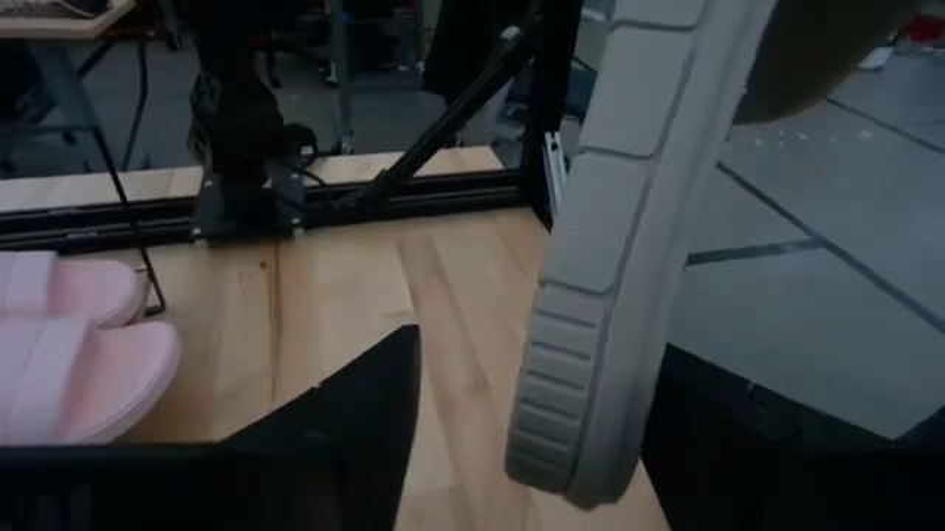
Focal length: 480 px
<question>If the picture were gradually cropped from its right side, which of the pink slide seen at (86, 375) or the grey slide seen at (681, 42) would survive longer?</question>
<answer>The pink slide</answer>
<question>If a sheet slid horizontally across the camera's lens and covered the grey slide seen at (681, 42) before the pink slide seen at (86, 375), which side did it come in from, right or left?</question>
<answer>Right</answer>
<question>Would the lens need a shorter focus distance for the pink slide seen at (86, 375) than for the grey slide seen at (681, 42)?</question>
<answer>No</answer>
